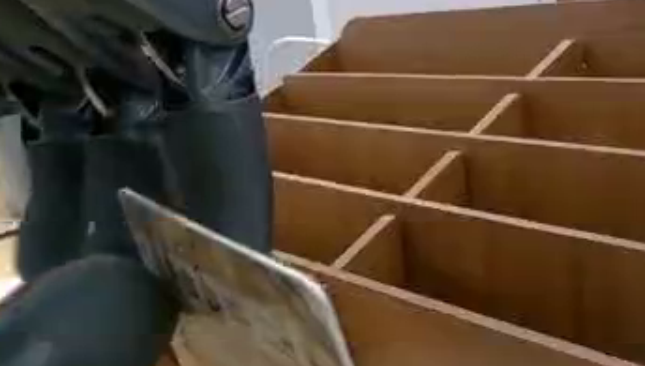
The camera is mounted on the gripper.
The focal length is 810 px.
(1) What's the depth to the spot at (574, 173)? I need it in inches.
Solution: 7.4
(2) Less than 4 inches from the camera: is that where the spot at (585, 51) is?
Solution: no
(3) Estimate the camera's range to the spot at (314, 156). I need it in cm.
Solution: 24.9
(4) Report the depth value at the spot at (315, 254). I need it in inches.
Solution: 8.8
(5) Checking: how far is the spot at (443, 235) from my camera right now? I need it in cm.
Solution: 18.9
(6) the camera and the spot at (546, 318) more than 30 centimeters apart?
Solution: no
